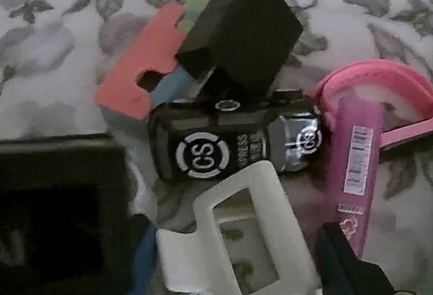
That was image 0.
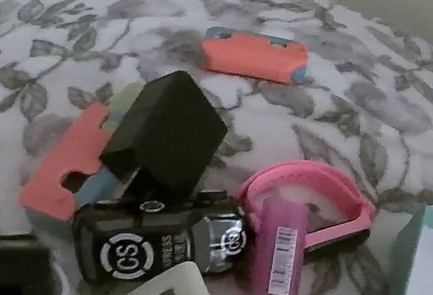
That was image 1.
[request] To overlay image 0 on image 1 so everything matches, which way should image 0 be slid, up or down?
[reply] down
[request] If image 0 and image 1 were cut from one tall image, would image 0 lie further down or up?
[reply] down
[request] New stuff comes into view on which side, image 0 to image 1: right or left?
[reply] right
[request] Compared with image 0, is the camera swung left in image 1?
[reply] no
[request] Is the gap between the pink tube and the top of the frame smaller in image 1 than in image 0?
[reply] no
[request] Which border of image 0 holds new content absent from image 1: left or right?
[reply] left
